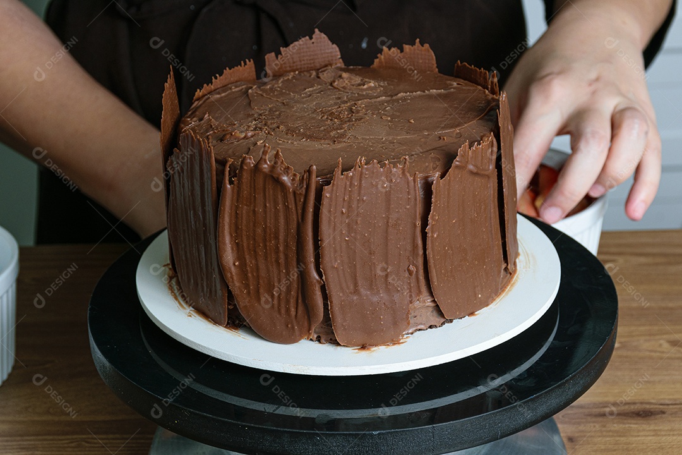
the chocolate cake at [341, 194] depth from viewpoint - 53.2 cm
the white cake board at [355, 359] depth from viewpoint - 54.4 cm
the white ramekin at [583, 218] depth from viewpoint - 77.0 cm
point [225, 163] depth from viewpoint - 56.0 cm
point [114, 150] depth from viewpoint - 77.6 cm
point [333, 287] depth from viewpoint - 54.7 cm
